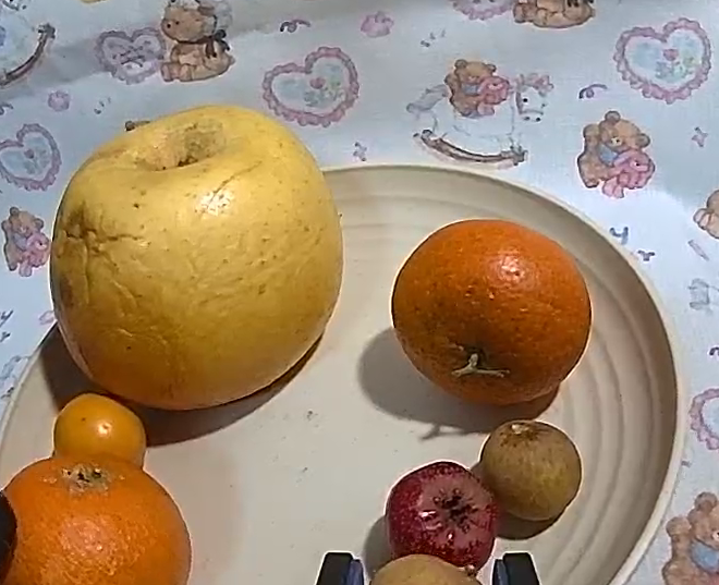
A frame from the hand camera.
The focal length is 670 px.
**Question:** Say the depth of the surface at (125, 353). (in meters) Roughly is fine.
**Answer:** approx. 0.17 m

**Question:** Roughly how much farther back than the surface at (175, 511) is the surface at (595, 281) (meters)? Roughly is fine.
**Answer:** approx. 0.04 m

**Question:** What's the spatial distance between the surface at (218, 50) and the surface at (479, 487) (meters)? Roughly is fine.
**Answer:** approx. 0.18 m

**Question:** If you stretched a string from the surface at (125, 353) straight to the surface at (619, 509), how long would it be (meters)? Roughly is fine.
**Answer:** approx. 0.13 m

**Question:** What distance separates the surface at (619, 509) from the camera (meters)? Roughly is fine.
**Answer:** approx. 0.14 m

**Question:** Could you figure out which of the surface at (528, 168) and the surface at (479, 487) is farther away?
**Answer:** the surface at (528, 168)

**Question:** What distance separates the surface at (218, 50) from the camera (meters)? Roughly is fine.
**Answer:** approx. 0.24 m

